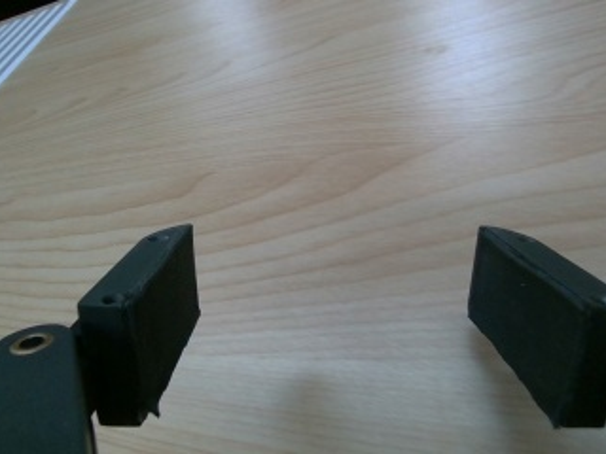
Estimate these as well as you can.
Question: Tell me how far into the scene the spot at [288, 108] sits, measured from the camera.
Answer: 202 millimeters

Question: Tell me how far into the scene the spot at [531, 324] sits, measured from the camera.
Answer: 75 millimeters

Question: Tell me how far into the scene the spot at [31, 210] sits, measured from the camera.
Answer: 225 millimeters

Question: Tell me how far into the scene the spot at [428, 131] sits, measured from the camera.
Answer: 163 millimeters

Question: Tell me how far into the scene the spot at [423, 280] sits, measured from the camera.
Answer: 127 millimeters

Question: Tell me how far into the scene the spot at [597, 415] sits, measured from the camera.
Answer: 67 millimeters

